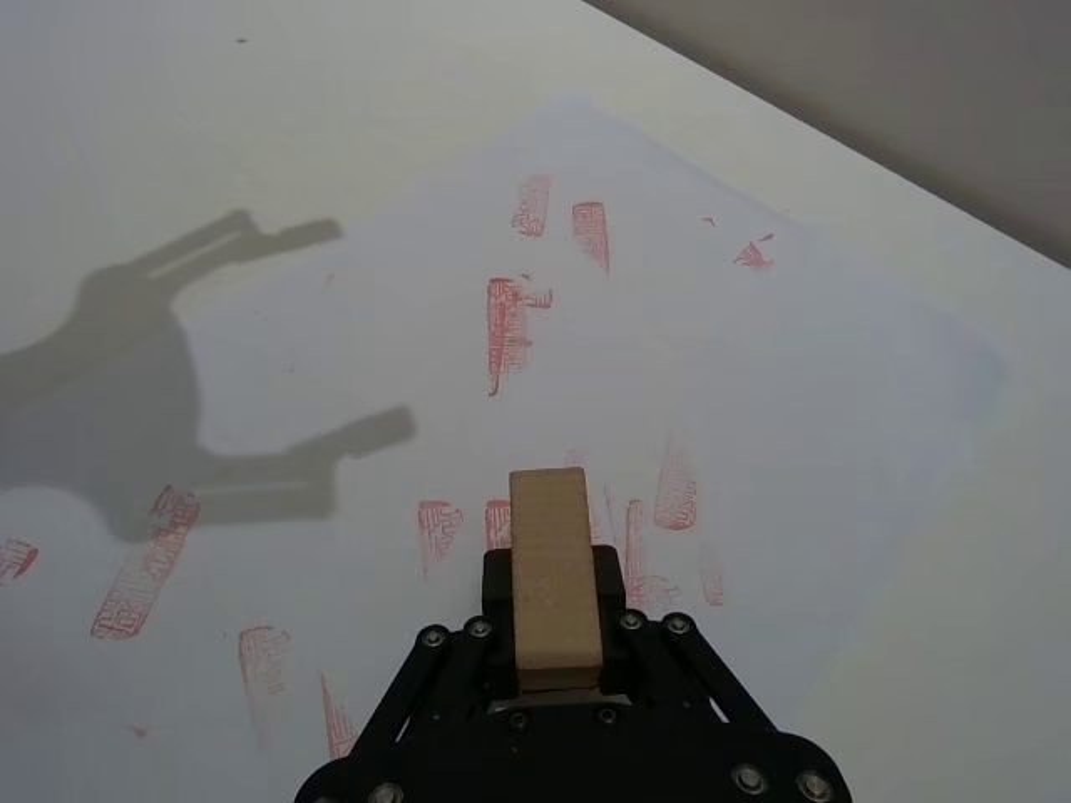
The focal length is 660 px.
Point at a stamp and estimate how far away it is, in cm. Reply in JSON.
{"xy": [143, 576], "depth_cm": 17.8}
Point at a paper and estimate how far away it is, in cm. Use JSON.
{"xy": [280, 475], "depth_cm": 19.4}
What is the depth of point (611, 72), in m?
0.288
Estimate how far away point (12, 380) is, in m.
0.202
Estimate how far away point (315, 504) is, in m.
0.191
